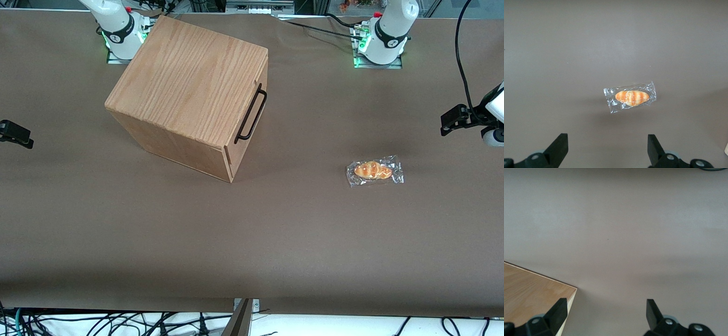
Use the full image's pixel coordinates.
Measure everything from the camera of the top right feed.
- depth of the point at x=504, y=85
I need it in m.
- 0.556 meters
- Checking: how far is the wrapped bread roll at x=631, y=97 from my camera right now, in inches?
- 20.6 inches
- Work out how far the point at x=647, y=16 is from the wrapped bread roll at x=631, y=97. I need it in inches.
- 12.3 inches
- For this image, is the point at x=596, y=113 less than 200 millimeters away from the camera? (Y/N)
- N
